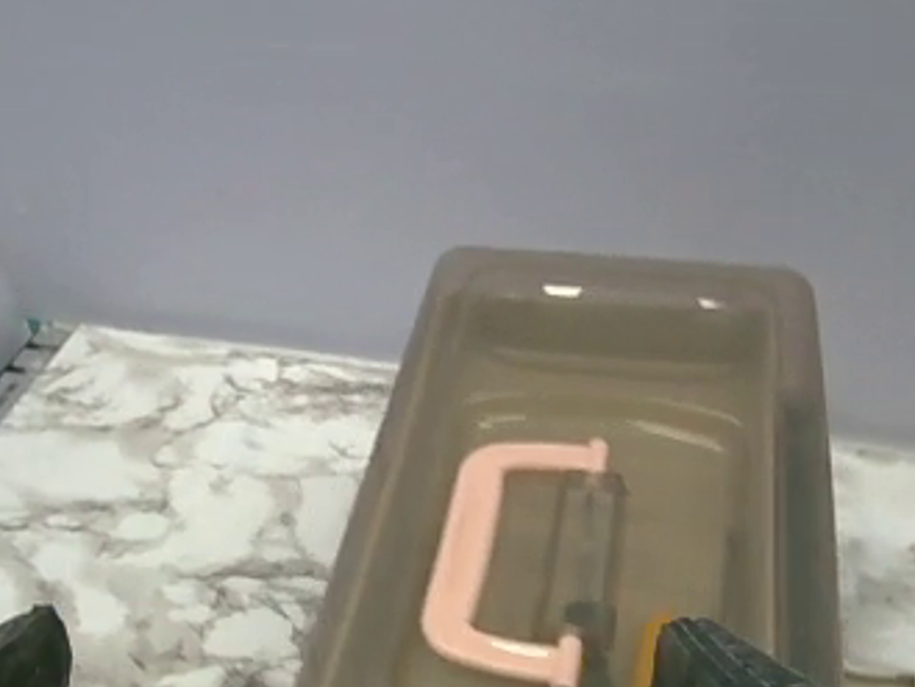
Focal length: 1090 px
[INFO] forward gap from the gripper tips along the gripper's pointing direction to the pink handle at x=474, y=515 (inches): 7.8
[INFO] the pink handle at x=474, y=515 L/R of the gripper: right
